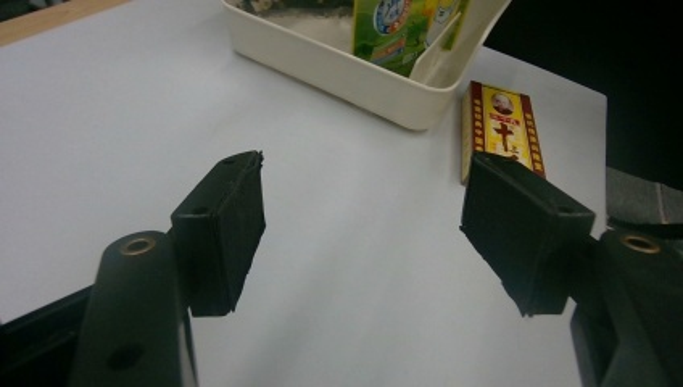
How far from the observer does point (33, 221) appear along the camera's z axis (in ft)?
0.662

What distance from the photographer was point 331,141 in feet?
0.944

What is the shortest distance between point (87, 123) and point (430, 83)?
29.9 cm

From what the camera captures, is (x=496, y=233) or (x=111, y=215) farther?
(x=111, y=215)

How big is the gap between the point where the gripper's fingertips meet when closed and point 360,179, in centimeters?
15.8

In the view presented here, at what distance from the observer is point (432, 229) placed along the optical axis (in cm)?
24.6

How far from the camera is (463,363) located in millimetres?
191

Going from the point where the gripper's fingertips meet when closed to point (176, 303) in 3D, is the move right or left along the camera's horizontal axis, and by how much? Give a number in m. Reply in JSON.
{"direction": "left", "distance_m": 0.033}

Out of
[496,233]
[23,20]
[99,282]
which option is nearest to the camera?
[99,282]

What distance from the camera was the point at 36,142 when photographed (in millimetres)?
238

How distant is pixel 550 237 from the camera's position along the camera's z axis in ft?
0.248

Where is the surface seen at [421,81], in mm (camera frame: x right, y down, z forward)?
(76, -108, 334)

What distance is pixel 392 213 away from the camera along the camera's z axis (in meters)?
0.250

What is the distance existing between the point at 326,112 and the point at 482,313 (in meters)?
0.201

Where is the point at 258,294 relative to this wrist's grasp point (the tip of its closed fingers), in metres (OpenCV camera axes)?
(-0.052, 0.061, 0.089)

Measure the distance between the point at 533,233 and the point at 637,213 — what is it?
1.721 metres

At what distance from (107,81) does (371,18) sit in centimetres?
22.2

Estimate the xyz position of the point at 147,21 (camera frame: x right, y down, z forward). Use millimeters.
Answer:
(-199, -176, 356)

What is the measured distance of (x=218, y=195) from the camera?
0.081 metres

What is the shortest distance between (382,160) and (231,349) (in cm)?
17.5

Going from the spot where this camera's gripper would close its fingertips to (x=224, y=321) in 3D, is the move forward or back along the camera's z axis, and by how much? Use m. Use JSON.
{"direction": "forward", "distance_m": 0.077}

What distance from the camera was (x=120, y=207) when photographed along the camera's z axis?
217 mm

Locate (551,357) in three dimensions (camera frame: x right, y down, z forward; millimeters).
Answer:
(122, 95, 201)

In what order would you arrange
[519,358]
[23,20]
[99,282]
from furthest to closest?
[23,20], [519,358], [99,282]

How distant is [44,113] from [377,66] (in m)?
0.251

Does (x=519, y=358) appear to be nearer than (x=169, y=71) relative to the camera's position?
Yes
